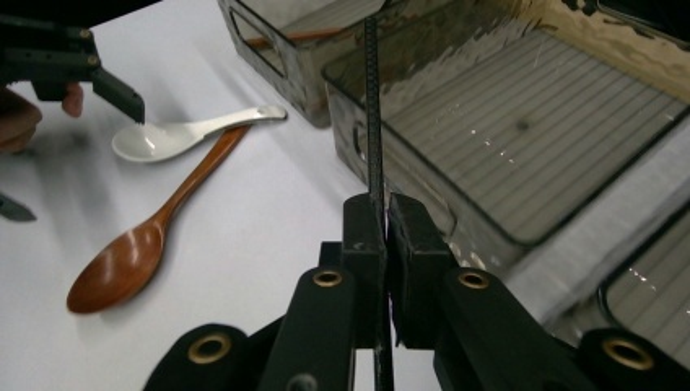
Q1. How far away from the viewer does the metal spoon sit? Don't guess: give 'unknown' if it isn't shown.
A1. unknown

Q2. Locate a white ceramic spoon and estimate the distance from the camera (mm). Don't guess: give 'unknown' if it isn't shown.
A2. (187, 134), 286mm

